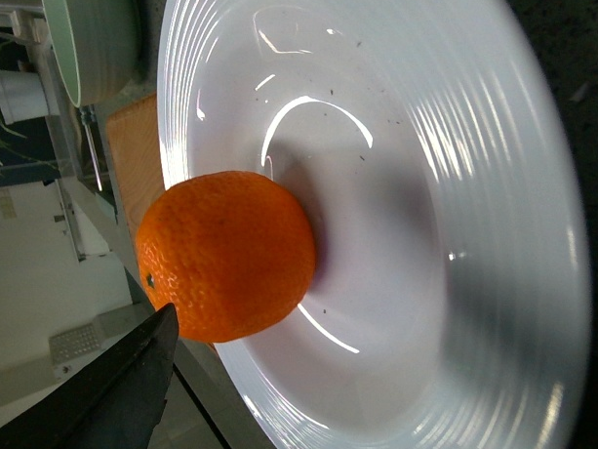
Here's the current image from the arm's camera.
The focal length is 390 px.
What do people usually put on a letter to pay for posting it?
A postage stamp.

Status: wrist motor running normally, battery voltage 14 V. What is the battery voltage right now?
The battery voltage is 14 V.

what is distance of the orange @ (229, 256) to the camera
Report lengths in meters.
Around 0.140 metres.

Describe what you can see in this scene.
A round orange citrus fruit sits at the edge of a large, glossy white plate with a ridged rim. Behind it are part of a wooden board and a pale green container, with a cluttered room in the background. A dark gripper finger shows at the lower left.

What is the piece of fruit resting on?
The fruit is resting on a shiny white plate.

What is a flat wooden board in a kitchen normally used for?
Chopping or cutting food.

